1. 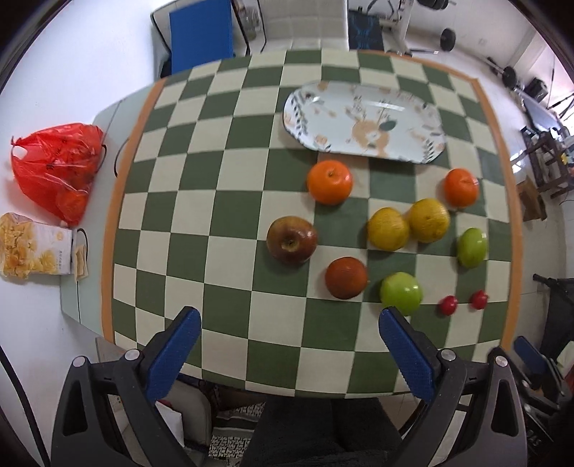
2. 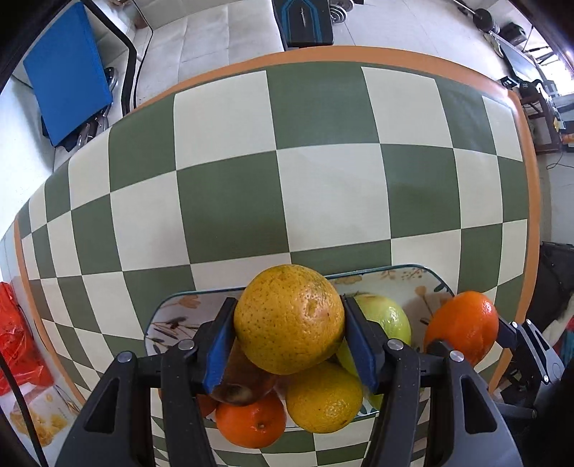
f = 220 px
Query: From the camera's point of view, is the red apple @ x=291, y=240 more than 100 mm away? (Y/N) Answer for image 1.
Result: Y.
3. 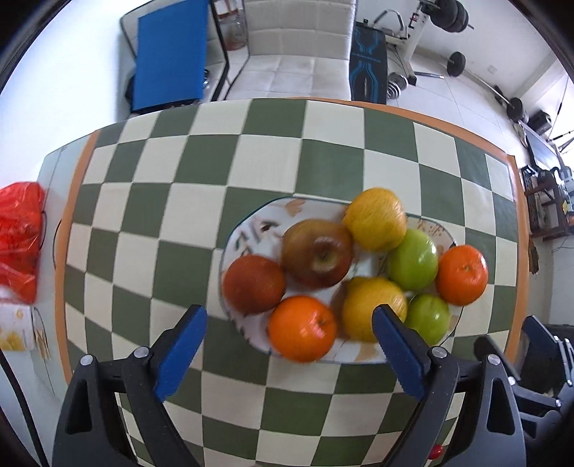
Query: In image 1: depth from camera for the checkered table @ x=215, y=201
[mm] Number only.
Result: 319
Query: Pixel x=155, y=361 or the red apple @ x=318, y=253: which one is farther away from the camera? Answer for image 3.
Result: red apple @ x=318, y=253
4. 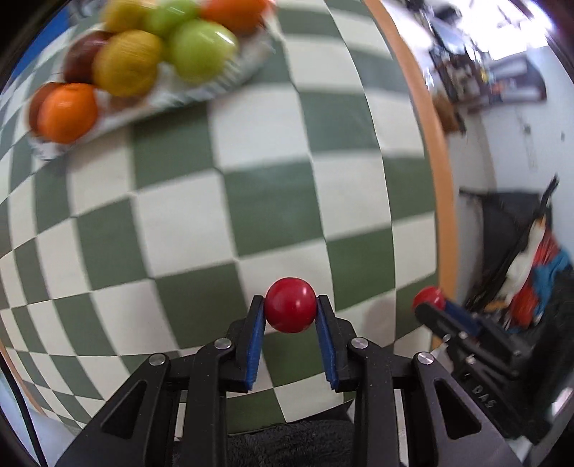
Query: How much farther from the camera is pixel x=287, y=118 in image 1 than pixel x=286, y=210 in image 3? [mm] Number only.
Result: 75
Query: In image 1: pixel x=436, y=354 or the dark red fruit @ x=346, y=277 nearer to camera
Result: pixel x=436, y=354
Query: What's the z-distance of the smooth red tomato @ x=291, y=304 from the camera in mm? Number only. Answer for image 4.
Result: 111
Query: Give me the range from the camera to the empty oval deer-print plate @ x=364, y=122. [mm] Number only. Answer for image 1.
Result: 294
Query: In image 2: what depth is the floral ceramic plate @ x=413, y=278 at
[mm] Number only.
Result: 140
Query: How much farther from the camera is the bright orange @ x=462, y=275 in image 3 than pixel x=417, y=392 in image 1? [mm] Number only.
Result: 93
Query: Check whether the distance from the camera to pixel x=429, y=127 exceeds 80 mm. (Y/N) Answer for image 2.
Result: Y.
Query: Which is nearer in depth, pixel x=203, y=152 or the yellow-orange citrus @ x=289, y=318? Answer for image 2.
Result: yellow-orange citrus @ x=289, y=318
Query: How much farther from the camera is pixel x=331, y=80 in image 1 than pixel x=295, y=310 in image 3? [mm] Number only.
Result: 150
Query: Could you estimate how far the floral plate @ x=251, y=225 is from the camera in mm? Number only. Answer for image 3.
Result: 214
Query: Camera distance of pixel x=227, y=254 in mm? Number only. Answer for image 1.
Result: 308
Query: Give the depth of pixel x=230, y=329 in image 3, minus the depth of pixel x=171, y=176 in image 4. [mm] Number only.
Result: 52
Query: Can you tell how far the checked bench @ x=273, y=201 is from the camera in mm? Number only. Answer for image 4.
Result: 197
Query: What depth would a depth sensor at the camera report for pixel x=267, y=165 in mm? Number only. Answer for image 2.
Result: 148
